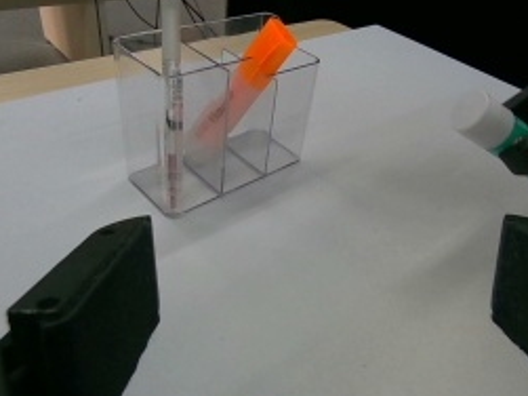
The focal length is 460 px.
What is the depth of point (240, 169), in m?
0.33
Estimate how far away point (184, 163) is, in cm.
28.2
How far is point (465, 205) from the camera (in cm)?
36.6
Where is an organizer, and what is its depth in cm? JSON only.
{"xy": [272, 123], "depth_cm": 32.1}
